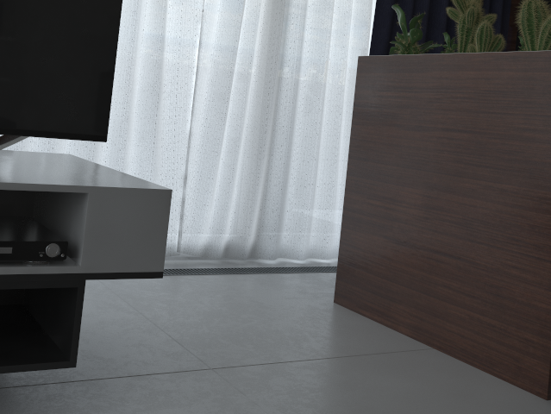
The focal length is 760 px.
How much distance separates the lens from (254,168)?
3590mm

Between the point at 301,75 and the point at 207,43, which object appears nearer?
the point at 207,43

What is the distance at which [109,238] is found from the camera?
1702 millimetres

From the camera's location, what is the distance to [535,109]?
7.15 feet

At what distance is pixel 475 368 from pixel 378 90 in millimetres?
1039

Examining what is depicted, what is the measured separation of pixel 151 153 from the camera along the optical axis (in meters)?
3.31

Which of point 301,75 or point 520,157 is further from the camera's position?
point 301,75

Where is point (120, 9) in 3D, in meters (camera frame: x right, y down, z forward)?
(-0.38, -0.48, 1.83)

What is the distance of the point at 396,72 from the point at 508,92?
0.55m

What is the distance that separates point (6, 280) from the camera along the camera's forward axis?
1.61m

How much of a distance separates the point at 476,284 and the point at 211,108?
1.56 meters

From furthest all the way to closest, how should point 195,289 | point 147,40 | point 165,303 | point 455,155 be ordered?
1. point 147,40
2. point 195,289
3. point 165,303
4. point 455,155

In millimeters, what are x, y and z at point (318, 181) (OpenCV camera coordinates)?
(216, -128, 3834)

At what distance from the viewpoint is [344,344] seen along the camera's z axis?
2.50 metres

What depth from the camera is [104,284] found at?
2967 mm

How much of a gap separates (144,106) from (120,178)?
1476mm

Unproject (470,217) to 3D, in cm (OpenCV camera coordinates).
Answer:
(61, 3, 241)

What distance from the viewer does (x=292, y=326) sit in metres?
2.64

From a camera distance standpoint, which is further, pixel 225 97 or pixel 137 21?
pixel 225 97

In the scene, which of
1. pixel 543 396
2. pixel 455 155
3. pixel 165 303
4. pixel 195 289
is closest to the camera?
pixel 543 396

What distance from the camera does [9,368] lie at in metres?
1.64

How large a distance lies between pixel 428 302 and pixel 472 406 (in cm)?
55

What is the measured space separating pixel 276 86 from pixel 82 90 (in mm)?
1835
